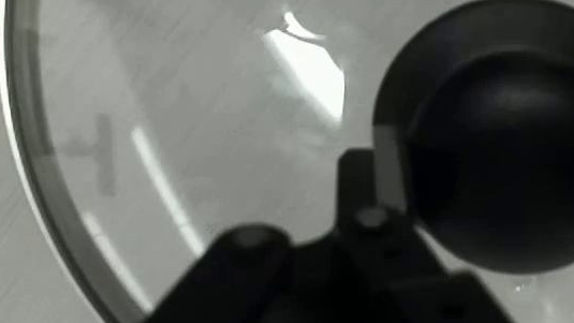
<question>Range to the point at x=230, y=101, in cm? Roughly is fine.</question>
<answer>The depth of the point at x=230, y=101 is 43 centimetres.</answer>
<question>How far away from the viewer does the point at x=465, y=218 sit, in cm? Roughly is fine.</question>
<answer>The camera is separated from the point at x=465, y=218 by 15 centimetres.</answer>
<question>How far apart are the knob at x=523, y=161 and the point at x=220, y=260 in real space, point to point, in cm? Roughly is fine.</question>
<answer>As the crow flies, the knob at x=523, y=161 to the point at x=220, y=260 is 6 centimetres.</answer>
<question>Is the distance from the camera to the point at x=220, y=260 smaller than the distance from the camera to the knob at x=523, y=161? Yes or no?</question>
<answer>Yes</answer>
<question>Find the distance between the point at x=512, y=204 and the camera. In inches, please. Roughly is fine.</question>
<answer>In camera coordinates, the point at x=512, y=204 has a depth of 6 inches.</answer>
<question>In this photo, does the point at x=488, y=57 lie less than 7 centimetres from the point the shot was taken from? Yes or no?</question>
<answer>No</answer>
